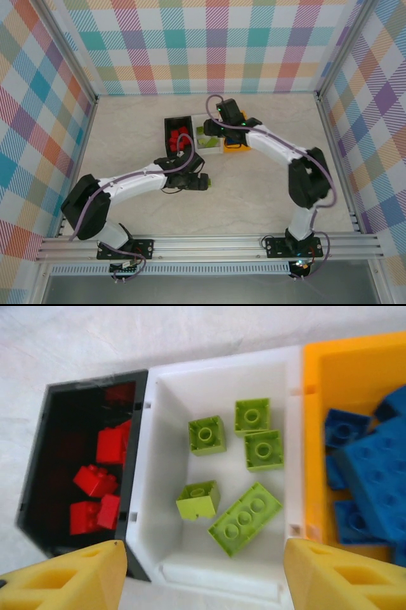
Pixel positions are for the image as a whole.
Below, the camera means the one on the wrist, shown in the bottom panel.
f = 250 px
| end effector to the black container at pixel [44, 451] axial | 5.9 inches |
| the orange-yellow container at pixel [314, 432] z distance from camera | 6.0 inches |
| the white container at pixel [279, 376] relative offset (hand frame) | 2.3 inches to the right, 1.8 inches up and 5.1 inches forward |
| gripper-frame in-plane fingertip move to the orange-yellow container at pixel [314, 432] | 2.7 inches to the right and 0.8 inches up |
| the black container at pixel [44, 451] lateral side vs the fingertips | left |
